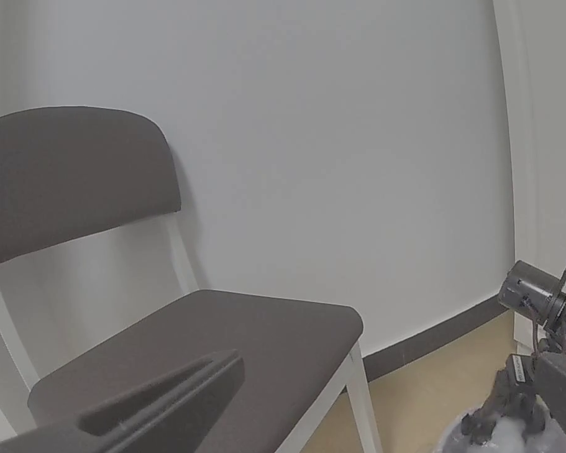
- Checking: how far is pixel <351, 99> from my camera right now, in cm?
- About 70.7 centimeters
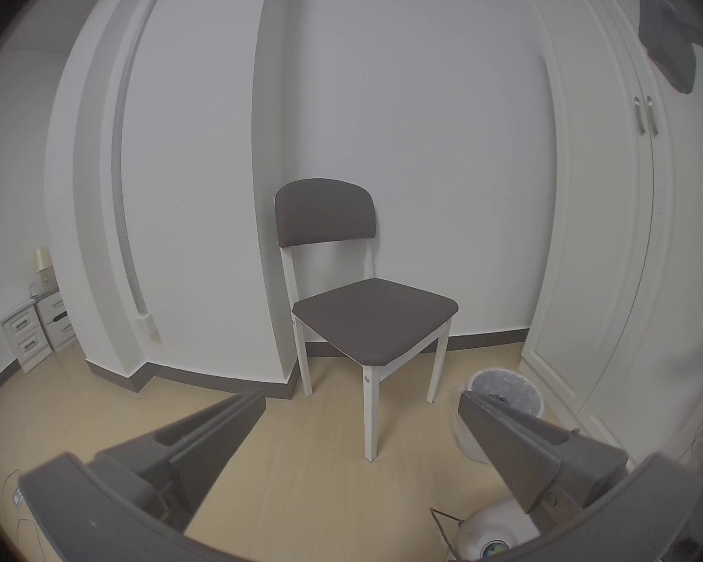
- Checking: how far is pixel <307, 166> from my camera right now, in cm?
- About 78.7 centimeters
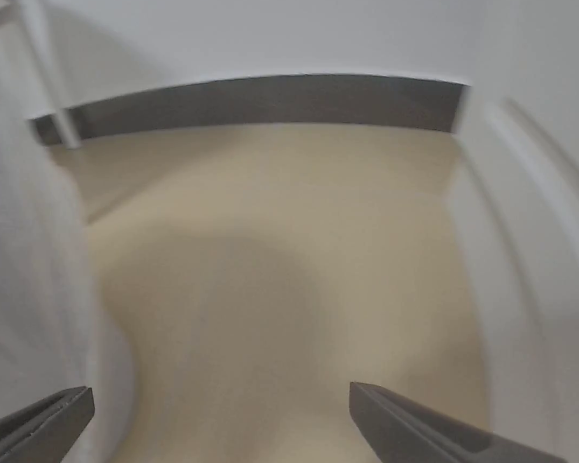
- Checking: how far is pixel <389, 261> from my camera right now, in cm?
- About 29.5 centimeters
